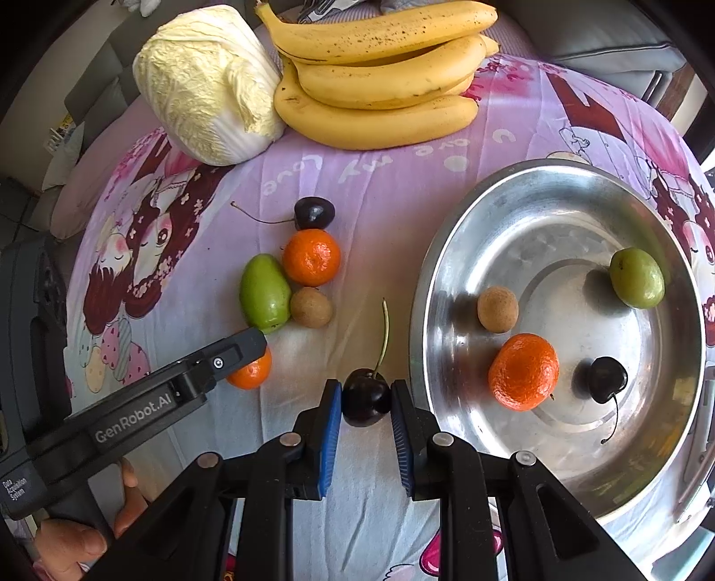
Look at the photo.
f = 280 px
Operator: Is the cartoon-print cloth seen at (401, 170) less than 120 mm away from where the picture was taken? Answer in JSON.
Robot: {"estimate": false}
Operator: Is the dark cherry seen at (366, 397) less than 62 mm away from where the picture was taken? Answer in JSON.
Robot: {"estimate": false}
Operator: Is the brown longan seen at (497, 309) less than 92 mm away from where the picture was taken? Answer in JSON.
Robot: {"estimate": false}
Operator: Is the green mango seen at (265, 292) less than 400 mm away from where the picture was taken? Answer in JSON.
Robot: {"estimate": true}
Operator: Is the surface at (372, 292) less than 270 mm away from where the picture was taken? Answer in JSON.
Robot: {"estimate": true}
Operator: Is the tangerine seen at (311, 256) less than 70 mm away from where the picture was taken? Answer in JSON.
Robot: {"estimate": false}
